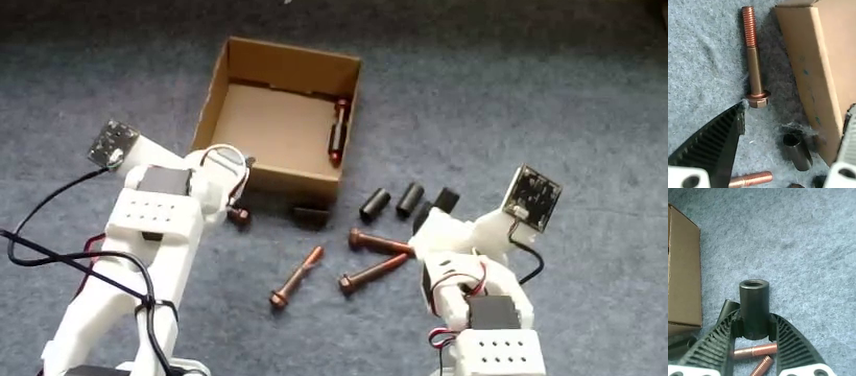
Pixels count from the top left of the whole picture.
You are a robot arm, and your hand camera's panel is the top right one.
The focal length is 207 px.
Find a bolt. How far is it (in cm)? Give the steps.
Position in the image: (753, 59)
Opposite edges: (753, 6), (759, 107)
Size in pixels = sqrt((759 - 753)**2 + (107 - 6)**2) = 101 px
True size ~ 7.4 cm
Depth = focal length * true size / size in pixels = 207 * 7.4 / 101 = 15.2 cm
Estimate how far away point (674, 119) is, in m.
0.159
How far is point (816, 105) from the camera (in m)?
0.157
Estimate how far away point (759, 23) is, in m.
0.157
